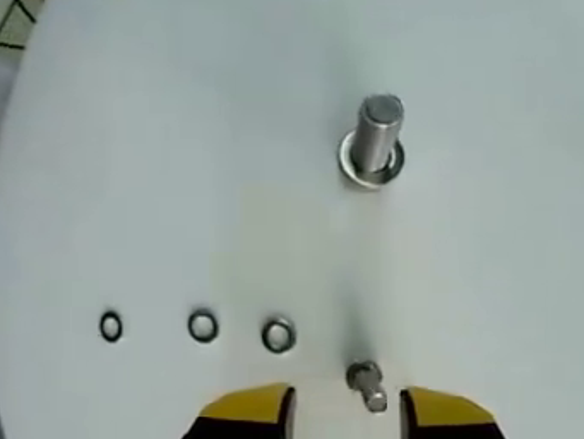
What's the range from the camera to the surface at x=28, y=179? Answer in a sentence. Along the camera's viewing axis, the surface at x=28, y=179 is 232mm out.
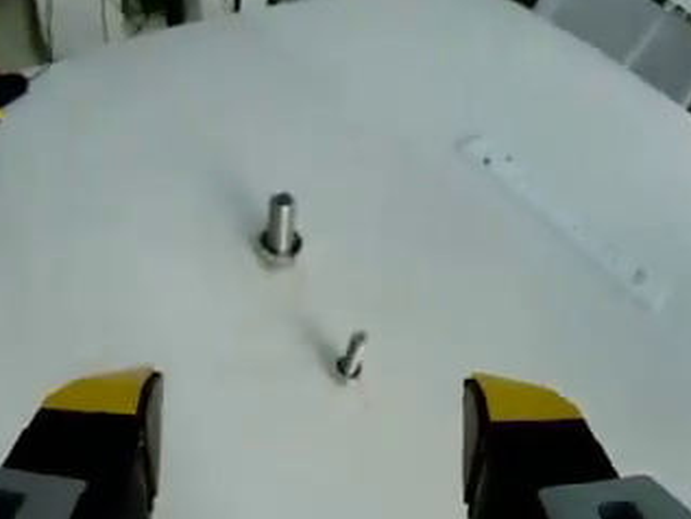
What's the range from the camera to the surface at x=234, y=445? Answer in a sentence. Along the camera's viewing axis, the surface at x=234, y=445 is 283mm out.
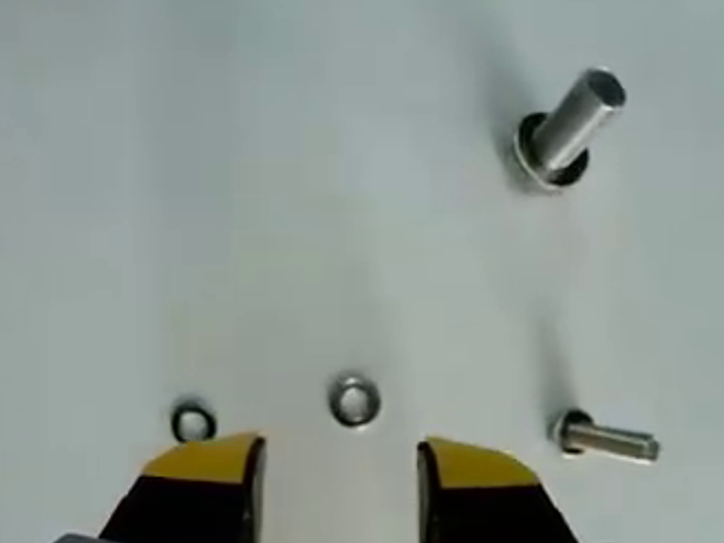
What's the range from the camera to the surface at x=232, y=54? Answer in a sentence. Along the camera's viewing axis, the surface at x=232, y=54 is 203mm out.
